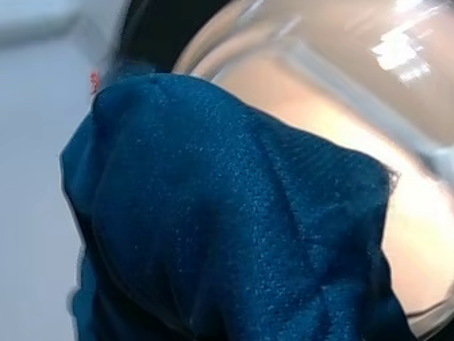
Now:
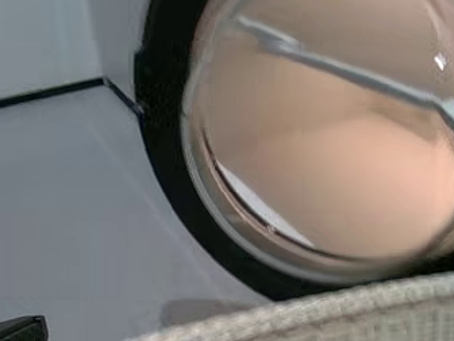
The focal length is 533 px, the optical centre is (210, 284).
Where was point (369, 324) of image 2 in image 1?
out of view
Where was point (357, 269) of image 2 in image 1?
hidden
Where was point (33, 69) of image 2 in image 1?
[2, 2]
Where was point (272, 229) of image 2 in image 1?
hidden
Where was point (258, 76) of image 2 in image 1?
hidden
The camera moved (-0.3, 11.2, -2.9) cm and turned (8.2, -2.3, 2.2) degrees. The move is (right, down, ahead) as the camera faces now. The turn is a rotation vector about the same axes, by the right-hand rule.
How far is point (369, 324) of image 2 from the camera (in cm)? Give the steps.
In image 1: out of view, so can't triangulate
Depth by eye ≈ 31.6 cm
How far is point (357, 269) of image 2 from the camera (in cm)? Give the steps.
In image 1: hidden, so can't triangulate
Depth by eye ≈ 44.0 cm
